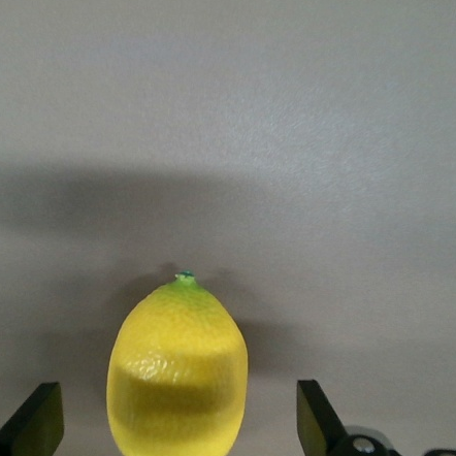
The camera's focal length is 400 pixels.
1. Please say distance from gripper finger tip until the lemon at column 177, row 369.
1.4 cm.
